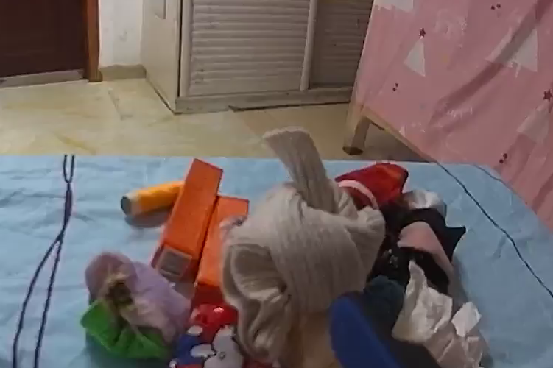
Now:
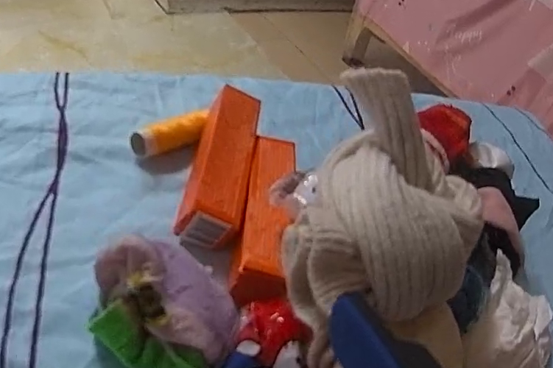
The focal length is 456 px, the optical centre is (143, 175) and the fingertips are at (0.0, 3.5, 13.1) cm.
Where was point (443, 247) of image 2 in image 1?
[335, 247]
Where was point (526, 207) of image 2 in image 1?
[454, 234]
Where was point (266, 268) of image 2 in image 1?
[215, 281]
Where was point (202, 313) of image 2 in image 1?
[160, 304]
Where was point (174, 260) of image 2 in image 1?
[144, 273]
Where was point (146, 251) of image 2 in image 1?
[121, 259]
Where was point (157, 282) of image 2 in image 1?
[126, 279]
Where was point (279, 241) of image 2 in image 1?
[220, 258]
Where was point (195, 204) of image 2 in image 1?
[164, 241]
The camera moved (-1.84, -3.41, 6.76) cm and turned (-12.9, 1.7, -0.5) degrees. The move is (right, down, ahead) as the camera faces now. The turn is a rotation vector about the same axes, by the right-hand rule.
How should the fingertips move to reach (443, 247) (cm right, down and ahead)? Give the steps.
Match in image 1: (335, 247)
Lens distortion: too large to triangulate
Estimated depth ≈ 11.9 cm
Right of the camera ≈ 9.4 cm
Down from the camera ≈ 2.3 cm
From the fingertips = (right, down, depth) - fingertips = (9.4, 2.3, 11.9) - (0.0, 3.5, 13.1) = (9.4, -1.2, -1.2) cm
Would closing now pinch that exact spot? no
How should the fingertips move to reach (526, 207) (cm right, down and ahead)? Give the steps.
Match in image 1: (454, 234)
Lens distortion: too large to triangulate
Estimated depth ≈ 18.6 cm
Right of the camera ≈ 21.4 cm
Down from the camera ≈ 1.8 cm
From the fingertips = (right, down, depth) - fingertips = (21.4, 1.8, 18.6) - (0.0, 3.5, 13.1) = (21.4, -1.7, 5.5) cm
Would closing now pinch that exact spot? no
